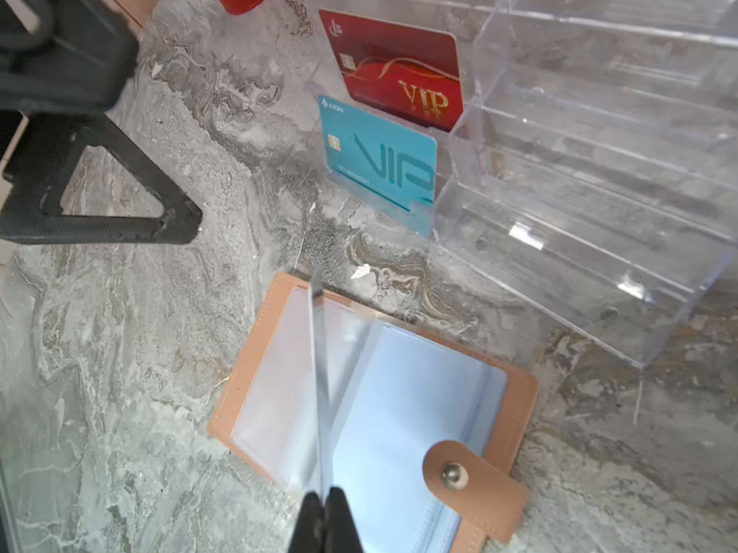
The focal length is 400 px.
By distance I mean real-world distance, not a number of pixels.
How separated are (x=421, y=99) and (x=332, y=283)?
0.355ft

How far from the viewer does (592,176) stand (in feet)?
0.66

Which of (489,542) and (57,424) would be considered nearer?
(489,542)

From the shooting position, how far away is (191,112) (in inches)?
15.03

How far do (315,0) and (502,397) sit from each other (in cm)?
33.4

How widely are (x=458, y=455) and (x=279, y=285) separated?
148 millimetres

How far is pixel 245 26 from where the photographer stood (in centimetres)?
38.5

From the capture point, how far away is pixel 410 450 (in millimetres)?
185

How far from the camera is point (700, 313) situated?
0.17m

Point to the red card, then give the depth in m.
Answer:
(400,69), 0.199 m

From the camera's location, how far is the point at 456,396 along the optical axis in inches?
7.29

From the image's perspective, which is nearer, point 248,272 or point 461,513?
point 461,513

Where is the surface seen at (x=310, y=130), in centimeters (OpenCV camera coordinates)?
(-4.6, -10.2, 29.7)

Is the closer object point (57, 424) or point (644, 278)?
point (644, 278)

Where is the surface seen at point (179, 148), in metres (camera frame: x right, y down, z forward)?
(-0.187, -0.117, 0.372)

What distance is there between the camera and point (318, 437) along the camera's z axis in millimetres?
208

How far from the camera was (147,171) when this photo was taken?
0.16 m

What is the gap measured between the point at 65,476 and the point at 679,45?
1.559ft

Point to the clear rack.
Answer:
(641, 152)
